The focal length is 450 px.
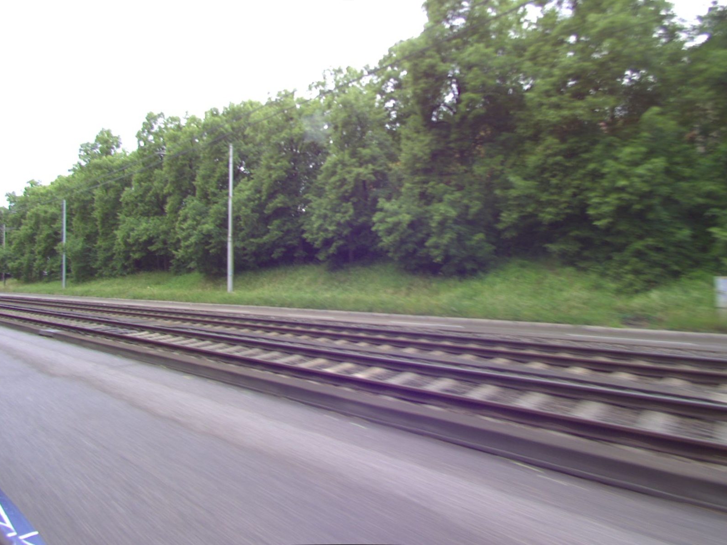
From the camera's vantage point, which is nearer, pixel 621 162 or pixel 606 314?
pixel 606 314

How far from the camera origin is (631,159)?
1778cm

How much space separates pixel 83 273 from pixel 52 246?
1679 centimetres

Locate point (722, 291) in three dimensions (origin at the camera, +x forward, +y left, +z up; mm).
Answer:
(16221, -12554, -651)

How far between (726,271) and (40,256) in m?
74.9

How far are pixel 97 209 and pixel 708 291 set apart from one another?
188 feet

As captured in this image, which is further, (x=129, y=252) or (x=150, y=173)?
(x=150, y=173)

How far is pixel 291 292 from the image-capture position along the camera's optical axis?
2909 centimetres

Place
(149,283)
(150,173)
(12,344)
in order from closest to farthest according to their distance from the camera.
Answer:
1. (12,344)
2. (149,283)
3. (150,173)

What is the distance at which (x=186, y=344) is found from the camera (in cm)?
1105

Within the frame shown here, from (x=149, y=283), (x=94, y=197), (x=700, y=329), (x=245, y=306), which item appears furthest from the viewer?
(x=94, y=197)

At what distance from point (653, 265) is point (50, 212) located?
70870mm

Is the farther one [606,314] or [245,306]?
[245,306]

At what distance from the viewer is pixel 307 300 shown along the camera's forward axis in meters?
25.6

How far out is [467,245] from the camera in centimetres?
2270

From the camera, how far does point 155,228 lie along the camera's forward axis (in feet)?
142

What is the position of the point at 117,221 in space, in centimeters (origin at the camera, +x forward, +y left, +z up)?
(5081, 2803, 567)

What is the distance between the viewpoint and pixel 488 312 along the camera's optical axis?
18999 mm

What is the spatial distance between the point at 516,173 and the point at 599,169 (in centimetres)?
435

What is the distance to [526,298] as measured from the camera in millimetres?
19220

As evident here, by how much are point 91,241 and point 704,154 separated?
197 feet

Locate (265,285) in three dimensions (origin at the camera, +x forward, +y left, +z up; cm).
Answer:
(3148, 685, -89)

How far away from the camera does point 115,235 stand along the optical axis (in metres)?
50.4
